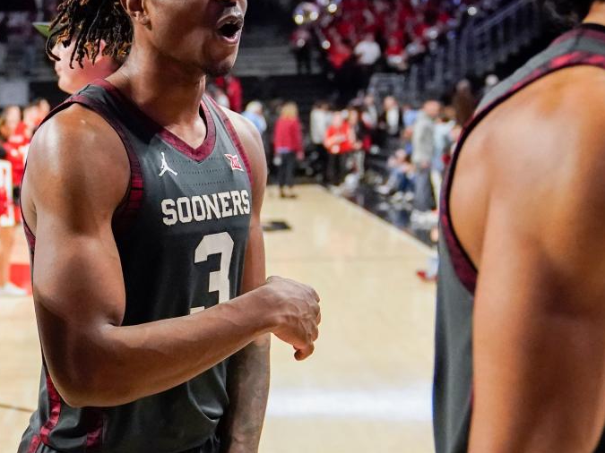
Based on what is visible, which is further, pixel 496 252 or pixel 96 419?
pixel 96 419

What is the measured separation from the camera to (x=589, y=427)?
957 millimetres

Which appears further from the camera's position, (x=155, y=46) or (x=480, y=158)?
(x=155, y=46)

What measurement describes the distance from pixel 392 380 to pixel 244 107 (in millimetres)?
15546

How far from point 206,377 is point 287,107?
15.8 meters

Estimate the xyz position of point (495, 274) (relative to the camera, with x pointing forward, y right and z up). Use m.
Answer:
(0.96, 0.17, -0.04)

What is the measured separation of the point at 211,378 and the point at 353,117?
16.9 meters

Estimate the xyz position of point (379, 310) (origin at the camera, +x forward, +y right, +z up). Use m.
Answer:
(8.11, 0.58, -0.63)

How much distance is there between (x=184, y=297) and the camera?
1925 mm

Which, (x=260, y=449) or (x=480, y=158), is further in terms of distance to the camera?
(x=260, y=449)

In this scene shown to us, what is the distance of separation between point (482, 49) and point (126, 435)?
787 inches

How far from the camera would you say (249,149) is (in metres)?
2.23

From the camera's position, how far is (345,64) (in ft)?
71.0

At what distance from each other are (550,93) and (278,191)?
1754cm

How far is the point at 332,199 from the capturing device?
17.3 m

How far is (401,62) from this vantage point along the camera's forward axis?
21.4 m

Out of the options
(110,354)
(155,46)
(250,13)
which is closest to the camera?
(110,354)

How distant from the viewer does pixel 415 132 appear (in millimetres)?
13109

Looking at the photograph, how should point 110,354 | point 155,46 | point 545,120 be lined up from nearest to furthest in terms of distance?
1. point 545,120
2. point 110,354
3. point 155,46

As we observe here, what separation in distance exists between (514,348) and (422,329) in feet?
21.6

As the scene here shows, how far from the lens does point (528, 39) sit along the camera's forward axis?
68.2ft

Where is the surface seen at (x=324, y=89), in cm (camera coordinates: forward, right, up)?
(2282, 47, 291)

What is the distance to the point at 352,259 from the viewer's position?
10714mm
